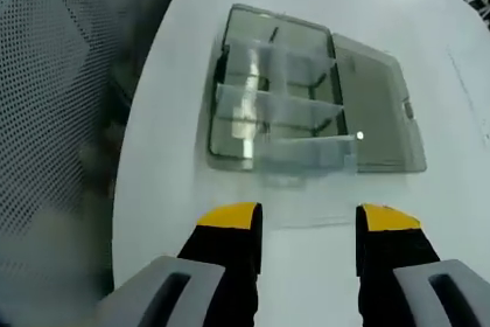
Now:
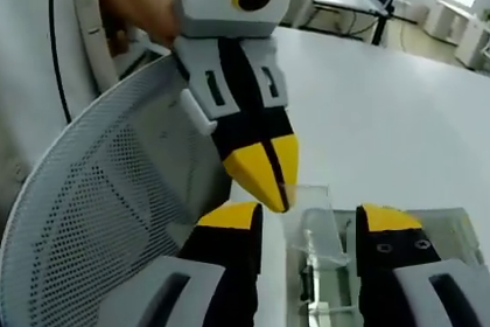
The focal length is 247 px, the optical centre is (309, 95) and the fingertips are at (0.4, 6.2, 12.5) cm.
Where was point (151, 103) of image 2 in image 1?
out of view
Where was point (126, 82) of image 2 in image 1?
out of view
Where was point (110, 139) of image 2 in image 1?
out of view
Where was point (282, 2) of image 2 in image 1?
out of view
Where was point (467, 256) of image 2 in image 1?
[396, 105]
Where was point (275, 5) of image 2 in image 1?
out of view
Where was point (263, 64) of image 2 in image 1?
out of view
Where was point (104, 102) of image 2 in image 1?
out of view
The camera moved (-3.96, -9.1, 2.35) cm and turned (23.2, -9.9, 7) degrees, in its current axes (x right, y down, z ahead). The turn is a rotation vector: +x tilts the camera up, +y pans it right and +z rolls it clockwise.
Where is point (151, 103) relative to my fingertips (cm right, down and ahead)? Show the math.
In image 1: out of view, so can't triangulate
Estimated depth: about 20.4 cm
Right of the camera: about -15.4 cm
Down from the camera: about 0.8 cm
From the fingertips = (right, down, depth) - fingertips = (-15.4, 0.8, 20.4) - (0.4, 6.2, 12.5) = (-15.8, -5.4, 7.9) cm
Between the fingers? no
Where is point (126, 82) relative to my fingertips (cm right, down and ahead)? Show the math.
In image 1: out of view, so can't triangulate
Estimated depth: about 17.6 cm
Right of the camera: about -16.3 cm
Down from the camera: about -1.2 cm
From the fingertips = (right, down, depth) - fingertips = (-16.3, -1.2, 17.6) - (0.4, 6.2, 12.5) = (-16.7, -7.4, 5.1) cm
Between the fingers? no
